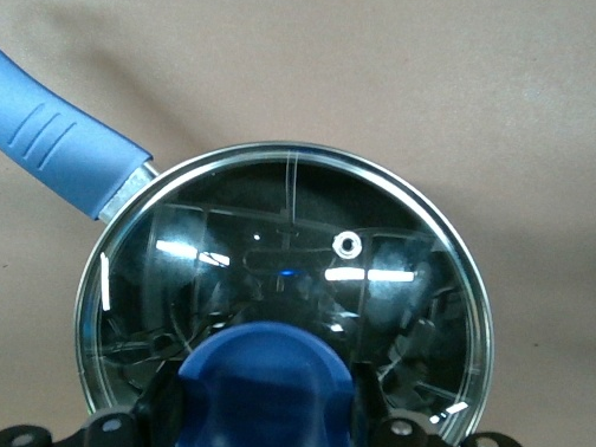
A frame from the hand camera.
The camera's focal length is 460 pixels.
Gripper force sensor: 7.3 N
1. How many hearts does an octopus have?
An octopus has three hearts.
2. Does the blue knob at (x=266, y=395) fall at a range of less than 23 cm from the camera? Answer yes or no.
Yes.
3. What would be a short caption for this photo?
Blue-handled pan with a glass lid
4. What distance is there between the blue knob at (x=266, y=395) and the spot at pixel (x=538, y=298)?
Approximately 19.5 cm.
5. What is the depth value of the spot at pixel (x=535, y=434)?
Approximately 28.1 cm.
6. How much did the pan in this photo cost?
Can't tell from the photo
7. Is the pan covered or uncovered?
The pan is covered.
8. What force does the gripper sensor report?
7.3 N
